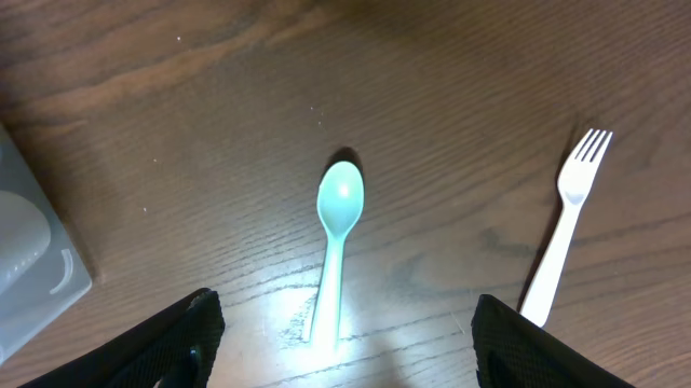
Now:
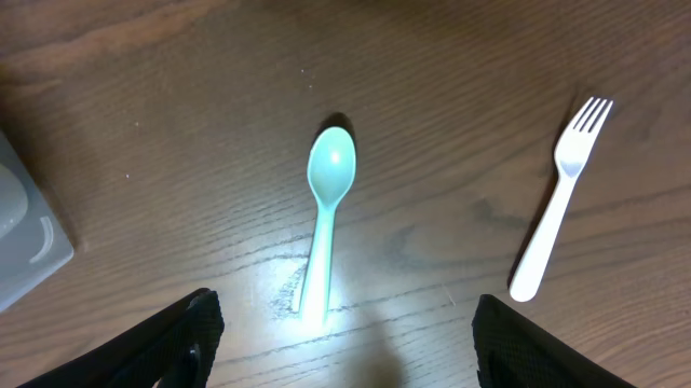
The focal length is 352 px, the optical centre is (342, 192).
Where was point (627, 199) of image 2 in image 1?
[633, 226]
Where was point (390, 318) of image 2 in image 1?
[400, 347]
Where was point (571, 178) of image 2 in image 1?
[575, 206]
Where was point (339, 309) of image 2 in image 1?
[349, 338]
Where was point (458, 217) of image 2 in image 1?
[465, 245]
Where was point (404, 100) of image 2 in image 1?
[409, 134]
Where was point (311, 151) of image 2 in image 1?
[320, 185]
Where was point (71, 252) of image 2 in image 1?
[89, 283]
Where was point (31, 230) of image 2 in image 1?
[53, 262]
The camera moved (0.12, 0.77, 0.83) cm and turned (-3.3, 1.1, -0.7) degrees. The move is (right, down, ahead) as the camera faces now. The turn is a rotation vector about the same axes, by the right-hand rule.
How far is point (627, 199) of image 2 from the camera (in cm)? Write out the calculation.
Match in image 1: (633, 226)
Lens distortion: small
With the camera's turn undone = (633, 226) rotated by (3.3, -1.1, 0.7) degrees = (620, 209)
Shift in y = 209 − 199 = 10 px
Pixels from centre = 209 − 192 = 17 px
Depth = (focal length × move down − pixels from centre × move ahead) / shift = (352 × 0.77 − 17 × 0.83) / 10 = (271.04 − 14.11) / 10 = 256.93 / 10 = 25.7 cm
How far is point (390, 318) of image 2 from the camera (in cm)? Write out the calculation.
Match in image 1: (400, 347)
Lens distortion: small
With the camera's turn undone = (400, 347) rotated by (3.3, -1.1, 0.7) degrees = (390, 324)
Shift in y = 324 − 318 = 6 px, too small to triangulate
Depth ≈ 28.3 cm
